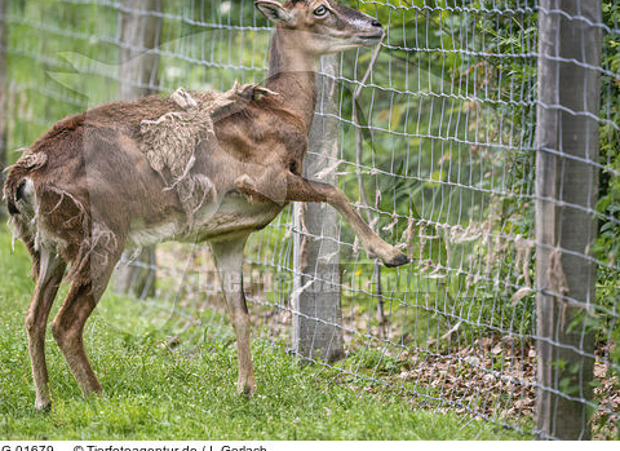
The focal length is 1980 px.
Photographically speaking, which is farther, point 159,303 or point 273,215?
point 159,303

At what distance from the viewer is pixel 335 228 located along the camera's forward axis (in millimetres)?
12136

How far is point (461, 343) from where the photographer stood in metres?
11.9

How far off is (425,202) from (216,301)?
3.55m

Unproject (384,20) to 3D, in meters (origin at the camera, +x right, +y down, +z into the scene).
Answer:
(0.47, -1.29, 12.43)

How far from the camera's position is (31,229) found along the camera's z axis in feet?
34.2

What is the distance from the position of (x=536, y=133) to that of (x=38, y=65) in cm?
1253

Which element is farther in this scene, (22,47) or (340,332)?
(22,47)

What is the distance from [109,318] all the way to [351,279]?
2.52 metres

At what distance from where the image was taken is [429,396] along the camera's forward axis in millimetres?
10658

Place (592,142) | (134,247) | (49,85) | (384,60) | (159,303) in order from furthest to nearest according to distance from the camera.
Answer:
1. (49,85)
2. (159,303)
3. (384,60)
4. (134,247)
5. (592,142)

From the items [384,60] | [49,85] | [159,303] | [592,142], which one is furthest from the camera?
[49,85]

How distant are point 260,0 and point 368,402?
2.24 metres

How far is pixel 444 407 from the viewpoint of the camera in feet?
34.3

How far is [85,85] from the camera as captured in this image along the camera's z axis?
14.1 m

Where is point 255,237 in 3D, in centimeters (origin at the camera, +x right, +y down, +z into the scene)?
(-41, 9, 1487)

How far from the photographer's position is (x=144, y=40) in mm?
15949

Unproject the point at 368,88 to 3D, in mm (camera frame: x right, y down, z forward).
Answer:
(361, -841, 12122)

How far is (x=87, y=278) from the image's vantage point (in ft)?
33.1

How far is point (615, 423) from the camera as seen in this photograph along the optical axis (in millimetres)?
9009

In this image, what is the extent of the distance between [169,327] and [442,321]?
300 centimetres

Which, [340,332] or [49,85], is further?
[49,85]

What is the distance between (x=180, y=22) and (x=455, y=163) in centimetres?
457
